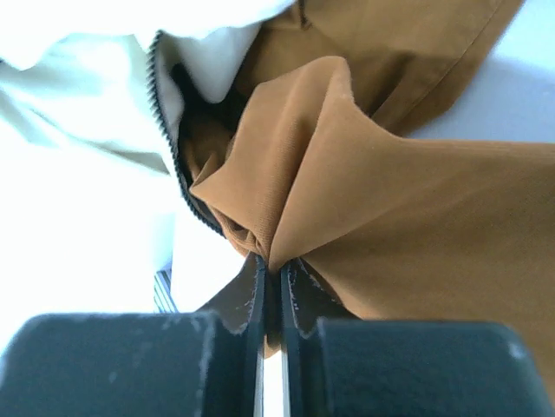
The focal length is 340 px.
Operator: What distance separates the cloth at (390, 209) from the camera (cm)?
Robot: ~14.7cm.
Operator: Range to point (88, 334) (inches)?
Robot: ~1.3in.
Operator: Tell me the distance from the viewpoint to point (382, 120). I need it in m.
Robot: ~0.204m.
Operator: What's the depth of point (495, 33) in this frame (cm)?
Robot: ~14.7cm.
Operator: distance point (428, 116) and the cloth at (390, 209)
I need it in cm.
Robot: ~8.1cm.
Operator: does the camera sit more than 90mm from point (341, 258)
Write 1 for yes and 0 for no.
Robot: 1
